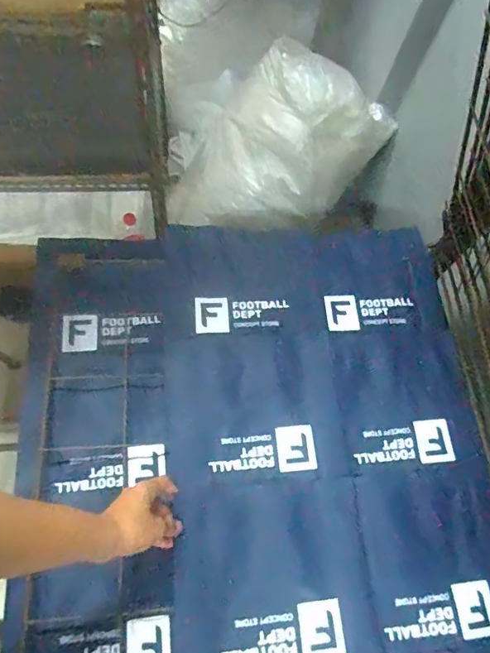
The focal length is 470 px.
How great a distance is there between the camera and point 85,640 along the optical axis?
22.41 inches

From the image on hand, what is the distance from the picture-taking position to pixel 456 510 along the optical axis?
65.6 cm

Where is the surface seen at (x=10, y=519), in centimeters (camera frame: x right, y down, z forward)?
(-21.0, 17.2, 41.8)

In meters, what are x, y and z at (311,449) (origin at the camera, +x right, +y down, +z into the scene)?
(0.094, 0.175, 0.667)

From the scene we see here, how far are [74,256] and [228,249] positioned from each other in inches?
18.30

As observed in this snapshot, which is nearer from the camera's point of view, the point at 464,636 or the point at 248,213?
the point at 464,636

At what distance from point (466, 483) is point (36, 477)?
1.984 feet

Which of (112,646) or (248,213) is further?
(248,213)

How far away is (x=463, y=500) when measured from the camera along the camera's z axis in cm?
66.3

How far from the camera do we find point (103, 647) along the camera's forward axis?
1.867 ft

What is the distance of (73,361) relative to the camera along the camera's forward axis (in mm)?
716

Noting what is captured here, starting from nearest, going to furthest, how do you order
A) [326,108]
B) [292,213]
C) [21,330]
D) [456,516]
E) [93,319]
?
[456,516] → [93,319] → [326,108] → [292,213] → [21,330]

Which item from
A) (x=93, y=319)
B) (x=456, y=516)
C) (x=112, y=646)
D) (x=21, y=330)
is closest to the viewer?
(x=112, y=646)

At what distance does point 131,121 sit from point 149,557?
0.873 metres

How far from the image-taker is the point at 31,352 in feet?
4.483

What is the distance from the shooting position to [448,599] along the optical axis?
0.602 meters

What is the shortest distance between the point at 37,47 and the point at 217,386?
677 mm

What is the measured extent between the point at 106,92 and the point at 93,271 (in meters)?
0.561

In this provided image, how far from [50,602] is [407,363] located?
1.931ft

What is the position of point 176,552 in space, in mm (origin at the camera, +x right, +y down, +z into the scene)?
(-90, 296, 615)

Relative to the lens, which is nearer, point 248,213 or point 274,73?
point 274,73

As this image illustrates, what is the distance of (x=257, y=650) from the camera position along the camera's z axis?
562 millimetres

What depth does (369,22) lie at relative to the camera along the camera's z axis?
59.03 inches
